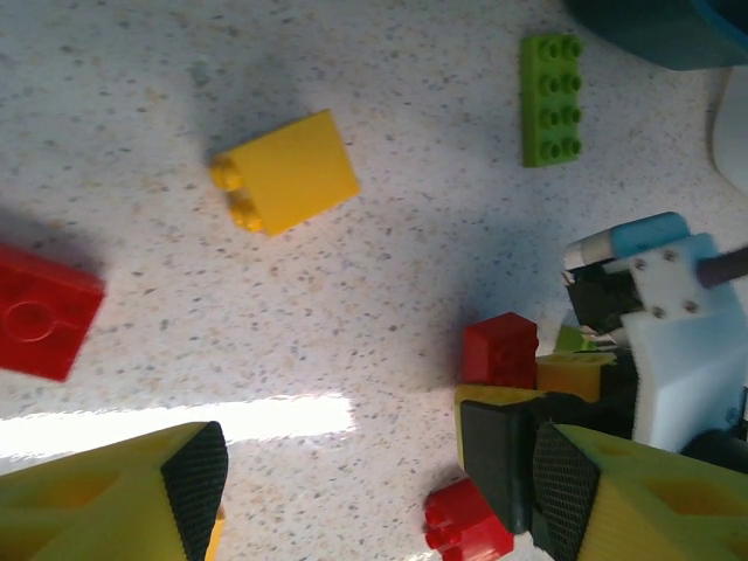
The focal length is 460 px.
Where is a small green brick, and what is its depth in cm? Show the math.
Position in the image: (552, 81)
Edge pixels: (551, 35), (551, 164)
Apparent span = 164 - 35 = 129 px
Actual span ≈ 6.2 cm
Distance from the camera = focal length · actual span / apparent span = 460 · 6.2 / 129 = 22.1 cm
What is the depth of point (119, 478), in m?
0.067
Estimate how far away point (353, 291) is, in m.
0.211
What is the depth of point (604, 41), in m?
0.255
